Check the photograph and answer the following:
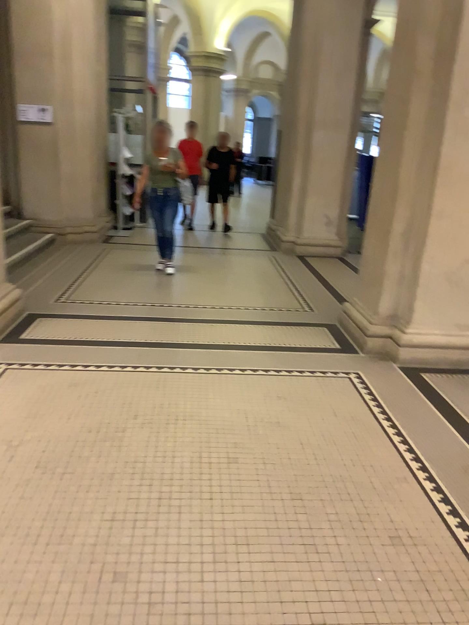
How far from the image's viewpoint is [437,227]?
146 inches

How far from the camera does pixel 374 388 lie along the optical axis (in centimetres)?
338

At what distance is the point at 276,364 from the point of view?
367cm

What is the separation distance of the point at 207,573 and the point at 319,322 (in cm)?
298

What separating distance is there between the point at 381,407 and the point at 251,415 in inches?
31.4

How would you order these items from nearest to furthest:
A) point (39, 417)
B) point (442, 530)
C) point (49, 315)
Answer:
point (442, 530) → point (39, 417) → point (49, 315)

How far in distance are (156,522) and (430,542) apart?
1083 mm

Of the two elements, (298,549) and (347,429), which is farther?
(347,429)

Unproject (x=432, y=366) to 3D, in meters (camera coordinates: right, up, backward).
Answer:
(1.45, -0.44, -3.78)

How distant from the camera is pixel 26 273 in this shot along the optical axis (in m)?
4.99

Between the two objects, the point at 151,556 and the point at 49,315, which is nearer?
the point at 151,556

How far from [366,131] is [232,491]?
2.86m

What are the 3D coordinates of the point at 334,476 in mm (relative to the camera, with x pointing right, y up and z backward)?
(471, -795, -2422)

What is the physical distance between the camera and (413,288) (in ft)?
12.4

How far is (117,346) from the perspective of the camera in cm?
377

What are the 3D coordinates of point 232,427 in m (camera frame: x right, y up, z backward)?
(-0.01, -0.66, -2.80)

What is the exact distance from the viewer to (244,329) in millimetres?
4258

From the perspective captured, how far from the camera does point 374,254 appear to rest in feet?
13.2

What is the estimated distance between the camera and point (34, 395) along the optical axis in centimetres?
299

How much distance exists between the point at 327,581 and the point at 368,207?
2.87m

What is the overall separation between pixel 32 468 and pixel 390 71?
3306 millimetres

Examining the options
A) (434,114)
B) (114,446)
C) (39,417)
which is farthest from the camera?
(434,114)

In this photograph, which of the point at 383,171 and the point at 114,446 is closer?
the point at 114,446
